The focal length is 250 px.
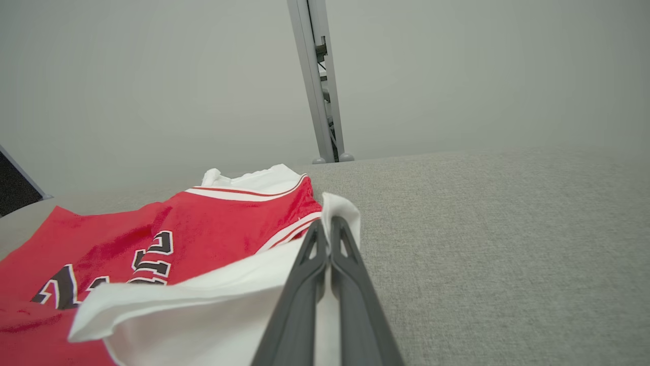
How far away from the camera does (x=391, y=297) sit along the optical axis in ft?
0.548

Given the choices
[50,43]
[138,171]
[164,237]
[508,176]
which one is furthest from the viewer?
[138,171]

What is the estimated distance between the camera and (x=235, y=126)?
0.625 m

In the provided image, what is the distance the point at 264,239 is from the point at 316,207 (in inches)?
2.29

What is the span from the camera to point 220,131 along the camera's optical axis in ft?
2.088

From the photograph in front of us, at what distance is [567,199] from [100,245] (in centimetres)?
45.1

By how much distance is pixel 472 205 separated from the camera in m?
0.232

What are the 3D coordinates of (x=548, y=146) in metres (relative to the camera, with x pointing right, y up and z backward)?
(0.297, 0.074, -0.323)

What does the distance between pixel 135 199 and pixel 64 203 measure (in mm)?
171

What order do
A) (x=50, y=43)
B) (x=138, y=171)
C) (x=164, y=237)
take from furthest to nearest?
(x=138, y=171), (x=50, y=43), (x=164, y=237)

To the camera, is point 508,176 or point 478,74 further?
point 478,74

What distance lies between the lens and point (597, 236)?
0.184 metres

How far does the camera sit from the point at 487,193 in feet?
0.800

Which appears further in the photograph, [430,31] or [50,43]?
[50,43]

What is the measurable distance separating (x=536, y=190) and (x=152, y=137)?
806 mm

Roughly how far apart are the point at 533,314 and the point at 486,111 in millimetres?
535

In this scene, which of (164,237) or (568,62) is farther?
(568,62)

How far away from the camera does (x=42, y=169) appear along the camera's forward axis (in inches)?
30.10

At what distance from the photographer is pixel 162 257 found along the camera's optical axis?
21.0 cm

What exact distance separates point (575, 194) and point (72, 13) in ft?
3.013

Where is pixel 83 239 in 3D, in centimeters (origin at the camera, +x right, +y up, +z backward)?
(-27.1, -4.1, -27.3)

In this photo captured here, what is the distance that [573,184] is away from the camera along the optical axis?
24.0 cm

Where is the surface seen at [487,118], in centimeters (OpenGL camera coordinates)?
(36.6, 18.9, -55.5)
